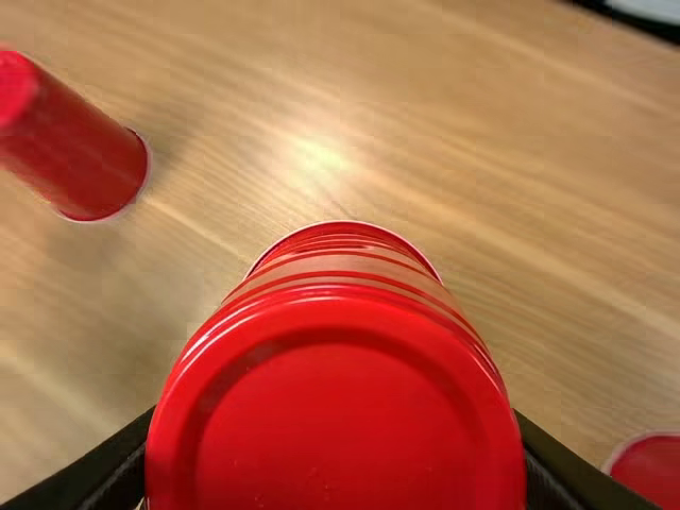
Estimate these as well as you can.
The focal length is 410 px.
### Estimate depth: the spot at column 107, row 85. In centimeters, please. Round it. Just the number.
38

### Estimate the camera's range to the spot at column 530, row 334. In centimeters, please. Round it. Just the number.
31

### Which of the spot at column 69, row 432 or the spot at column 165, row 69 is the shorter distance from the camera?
spot at column 69, row 432

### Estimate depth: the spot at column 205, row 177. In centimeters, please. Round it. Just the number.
35

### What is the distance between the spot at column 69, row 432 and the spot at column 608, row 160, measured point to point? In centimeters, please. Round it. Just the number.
48

